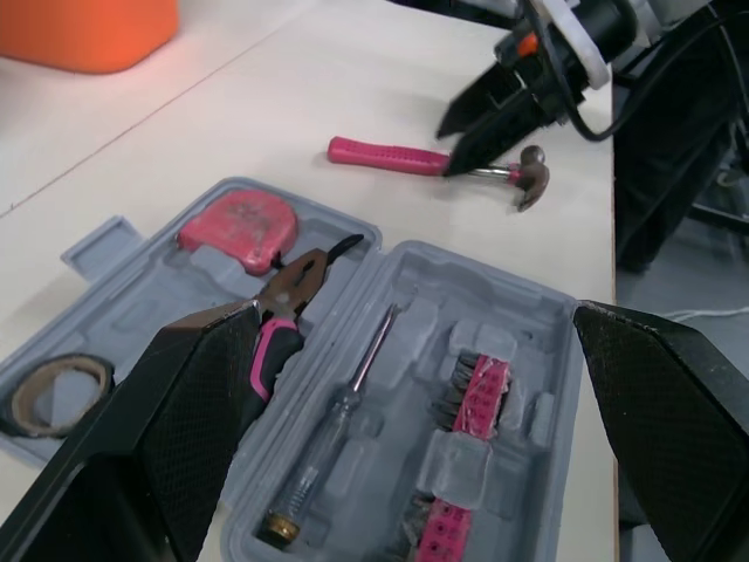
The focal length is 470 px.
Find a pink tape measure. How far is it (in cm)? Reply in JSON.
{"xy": [240, 224], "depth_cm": 28.4}
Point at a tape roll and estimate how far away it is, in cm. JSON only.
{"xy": [53, 392], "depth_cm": 21.1}
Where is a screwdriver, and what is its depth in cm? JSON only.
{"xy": [341, 404], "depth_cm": 21.9}
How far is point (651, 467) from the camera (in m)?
0.074
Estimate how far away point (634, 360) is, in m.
0.080
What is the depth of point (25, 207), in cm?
30.4
